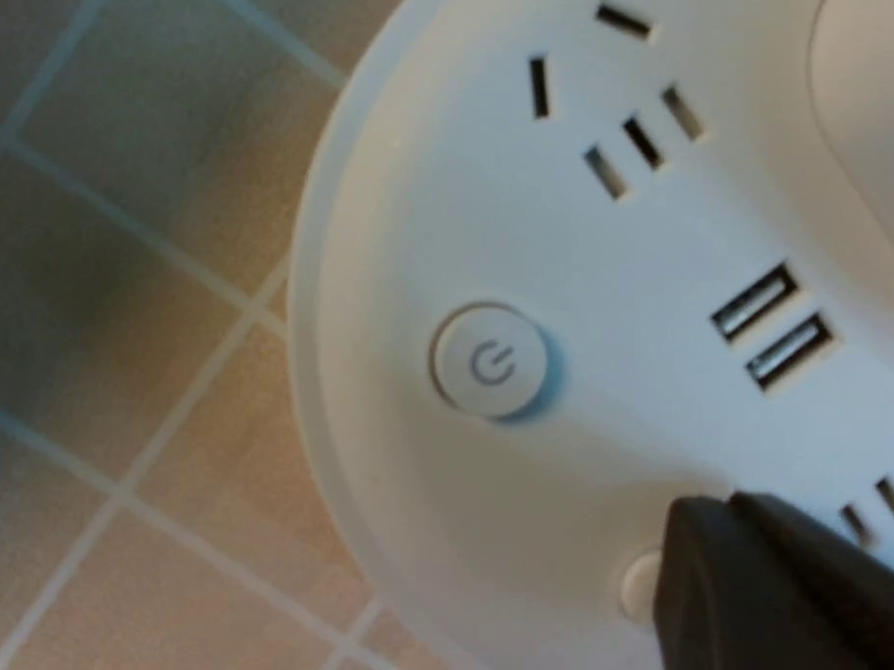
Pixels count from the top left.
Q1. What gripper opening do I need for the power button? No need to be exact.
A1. Approximately 16 millimeters.

